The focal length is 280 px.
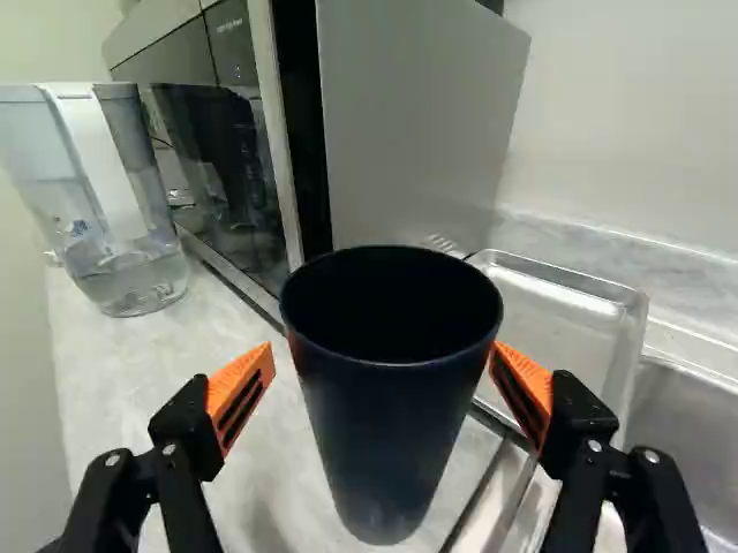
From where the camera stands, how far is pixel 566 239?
44.1 cm

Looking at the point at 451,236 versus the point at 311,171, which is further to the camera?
the point at 451,236

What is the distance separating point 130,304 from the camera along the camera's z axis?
36.0 cm

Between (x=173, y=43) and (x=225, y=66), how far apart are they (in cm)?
9.3

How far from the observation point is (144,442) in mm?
225

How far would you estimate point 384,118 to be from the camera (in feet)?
0.69

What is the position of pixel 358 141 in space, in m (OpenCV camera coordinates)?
(-0.016, -0.107, 0.199)

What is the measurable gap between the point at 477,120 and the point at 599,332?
0.30m

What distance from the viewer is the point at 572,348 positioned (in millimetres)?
323

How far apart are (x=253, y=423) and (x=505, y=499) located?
0.22m

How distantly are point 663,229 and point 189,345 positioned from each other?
2.120ft

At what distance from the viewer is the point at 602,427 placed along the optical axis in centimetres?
10.2

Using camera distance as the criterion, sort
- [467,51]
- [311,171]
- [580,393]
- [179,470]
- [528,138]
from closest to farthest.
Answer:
[179,470] < [580,393] < [311,171] < [467,51] < [528,138]

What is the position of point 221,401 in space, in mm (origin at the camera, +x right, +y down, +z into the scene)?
(-71, 51, 124)

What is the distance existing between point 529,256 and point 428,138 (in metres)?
0.32

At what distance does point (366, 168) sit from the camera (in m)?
0.21

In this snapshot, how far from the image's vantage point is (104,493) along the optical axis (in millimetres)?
88

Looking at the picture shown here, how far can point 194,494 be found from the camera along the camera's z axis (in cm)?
8.9

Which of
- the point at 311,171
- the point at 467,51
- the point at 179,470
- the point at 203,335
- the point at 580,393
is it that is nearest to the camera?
the point at 179,470

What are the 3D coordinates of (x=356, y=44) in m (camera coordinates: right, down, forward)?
(-0.014, -0.153, 0.171)

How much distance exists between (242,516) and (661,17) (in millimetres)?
660

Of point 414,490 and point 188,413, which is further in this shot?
point 414,490
